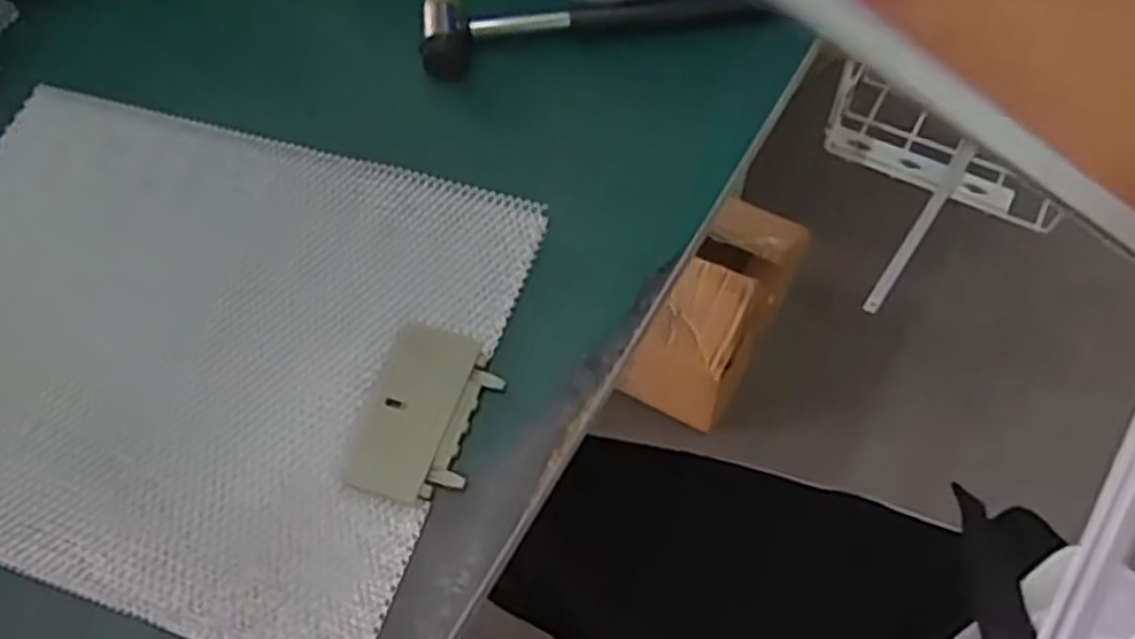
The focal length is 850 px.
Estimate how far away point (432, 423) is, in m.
0.407
